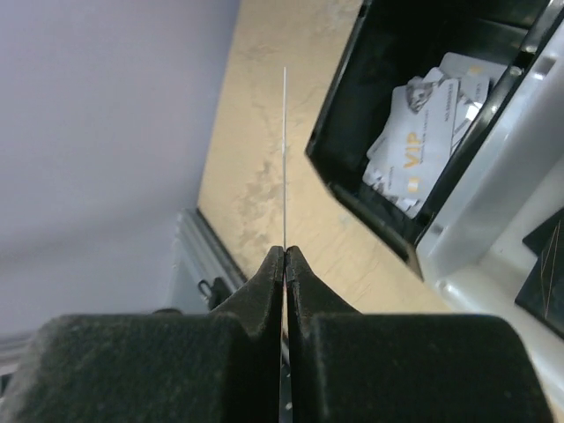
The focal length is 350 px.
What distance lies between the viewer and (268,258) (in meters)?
0.13

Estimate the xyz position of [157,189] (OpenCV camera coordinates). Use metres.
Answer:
(-0.244, -0.049, 0.644)

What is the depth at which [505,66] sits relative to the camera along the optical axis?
21.3cm

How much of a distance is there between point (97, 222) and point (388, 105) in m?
0.55

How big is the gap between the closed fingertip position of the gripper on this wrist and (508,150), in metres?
0.12

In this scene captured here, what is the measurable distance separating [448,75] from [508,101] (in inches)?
3.78

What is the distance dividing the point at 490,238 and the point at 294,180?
0.776ft

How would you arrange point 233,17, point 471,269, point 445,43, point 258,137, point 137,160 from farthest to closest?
1. point 137,160
2. point 233,17
3. point 258,137
4. point 445,43
5. point 471,269

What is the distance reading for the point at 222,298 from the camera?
559mm

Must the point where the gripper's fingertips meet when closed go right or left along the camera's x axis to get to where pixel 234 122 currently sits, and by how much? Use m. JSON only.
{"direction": "left", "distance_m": 0.080}

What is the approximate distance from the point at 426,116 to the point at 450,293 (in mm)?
126

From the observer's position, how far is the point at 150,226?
682 mm

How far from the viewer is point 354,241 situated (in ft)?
1.12

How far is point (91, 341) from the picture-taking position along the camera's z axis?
33 millimetres

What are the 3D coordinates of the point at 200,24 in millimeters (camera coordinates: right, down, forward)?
(-133, -293, 523)

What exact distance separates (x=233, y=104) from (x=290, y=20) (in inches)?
6.26

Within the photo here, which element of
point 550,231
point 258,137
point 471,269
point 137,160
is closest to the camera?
point 550,231

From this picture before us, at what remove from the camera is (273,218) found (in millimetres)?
454

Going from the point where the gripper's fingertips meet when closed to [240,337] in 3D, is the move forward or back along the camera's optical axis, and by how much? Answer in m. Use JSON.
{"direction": "back", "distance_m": 0.110}

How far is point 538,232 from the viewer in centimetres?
20.0

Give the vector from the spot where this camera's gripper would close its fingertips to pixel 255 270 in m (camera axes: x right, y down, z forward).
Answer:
(-0.046, 0.061, 0.348)

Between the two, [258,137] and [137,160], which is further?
[137,160]

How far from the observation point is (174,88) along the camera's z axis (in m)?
0.56

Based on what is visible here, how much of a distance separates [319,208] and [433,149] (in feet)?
0.51

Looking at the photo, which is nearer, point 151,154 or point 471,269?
point 471,269

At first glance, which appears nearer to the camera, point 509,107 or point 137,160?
point 509,107

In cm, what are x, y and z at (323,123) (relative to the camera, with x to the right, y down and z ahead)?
(2.7, -6.9, 25.9)
